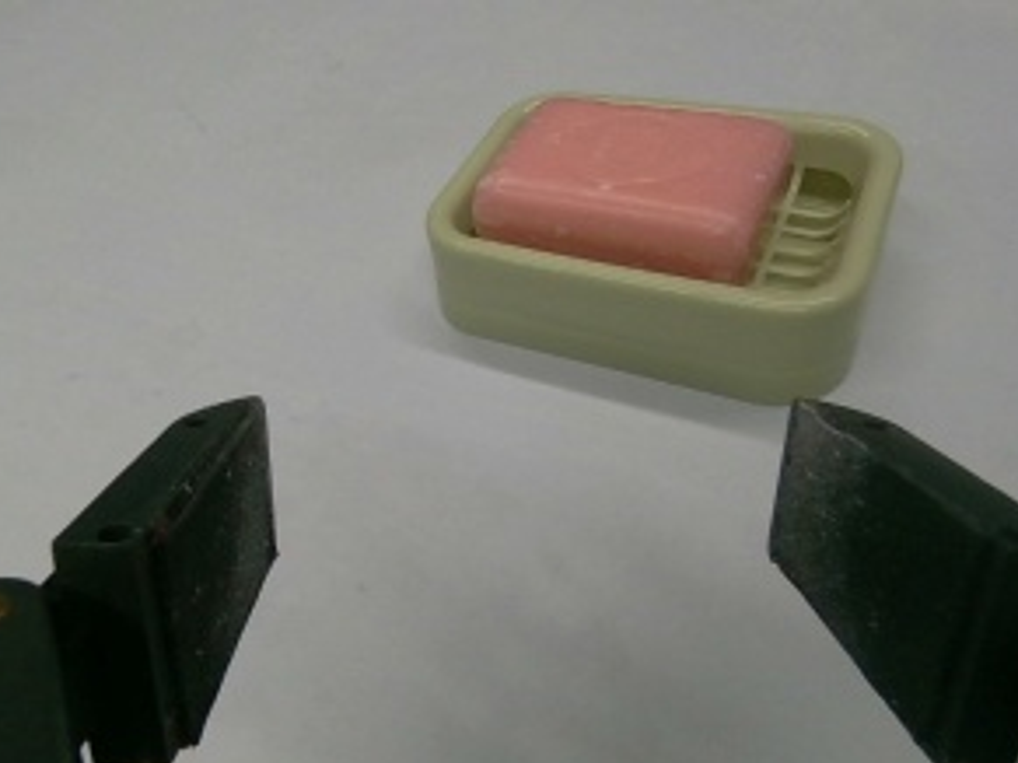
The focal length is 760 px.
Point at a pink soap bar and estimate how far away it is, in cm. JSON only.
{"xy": [624, 183], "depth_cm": 19.9}
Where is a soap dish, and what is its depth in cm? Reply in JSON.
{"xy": [753, 341], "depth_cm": 18.7}
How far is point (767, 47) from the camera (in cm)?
30.8
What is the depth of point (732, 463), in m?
0.192
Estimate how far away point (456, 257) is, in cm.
21.7
